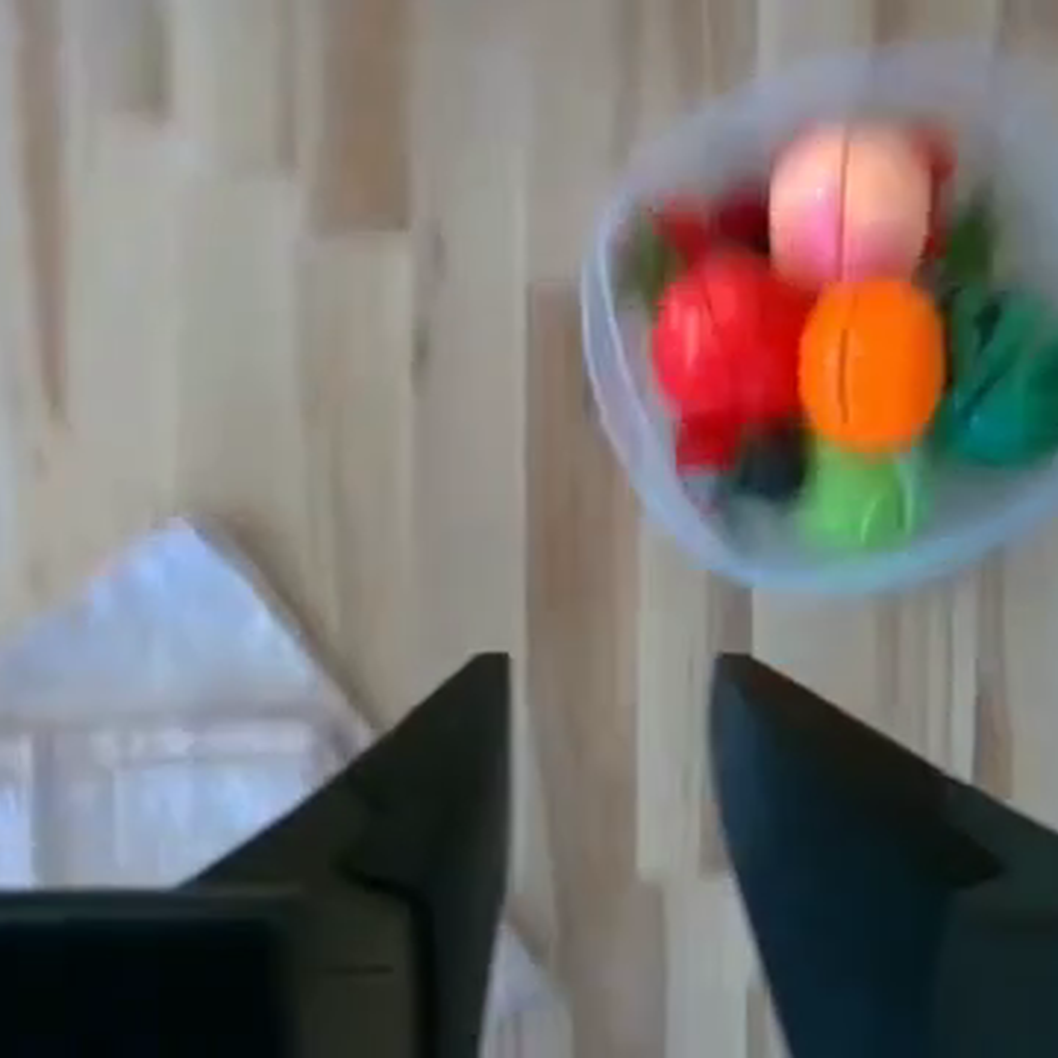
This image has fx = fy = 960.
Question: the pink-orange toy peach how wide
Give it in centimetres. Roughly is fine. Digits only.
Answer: 5

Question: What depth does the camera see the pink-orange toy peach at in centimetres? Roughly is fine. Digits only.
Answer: 30

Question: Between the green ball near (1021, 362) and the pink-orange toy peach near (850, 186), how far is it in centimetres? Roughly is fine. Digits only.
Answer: 8

